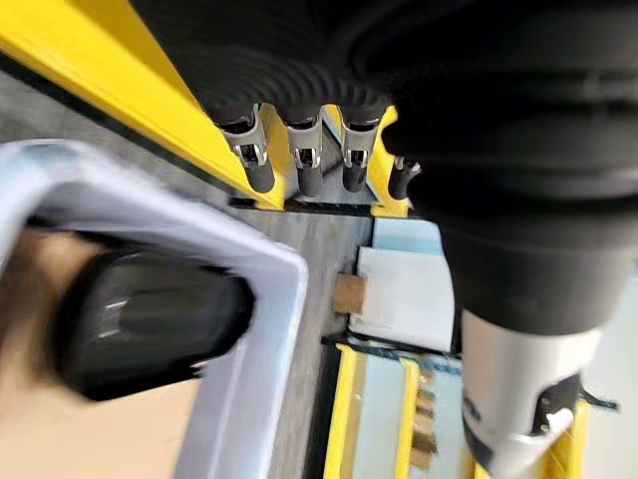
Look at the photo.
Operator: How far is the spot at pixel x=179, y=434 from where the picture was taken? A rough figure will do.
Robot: 15 in
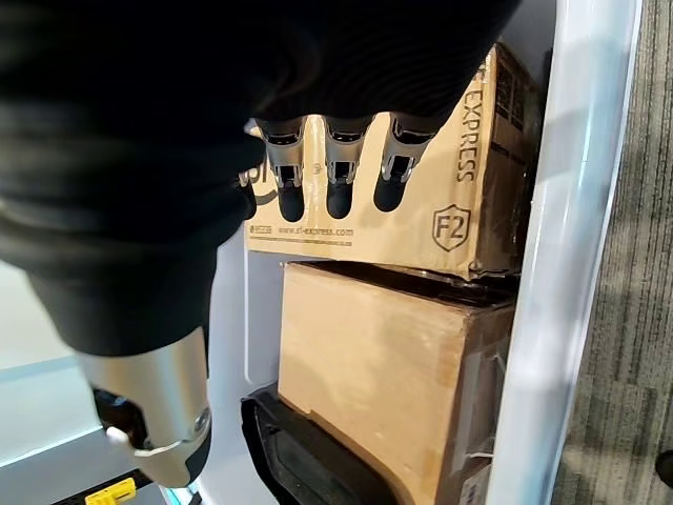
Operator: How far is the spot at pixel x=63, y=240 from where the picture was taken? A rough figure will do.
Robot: 2 in
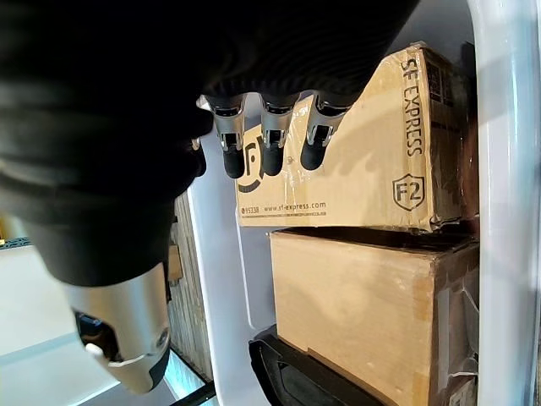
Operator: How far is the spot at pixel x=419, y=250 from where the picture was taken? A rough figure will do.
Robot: 10 in
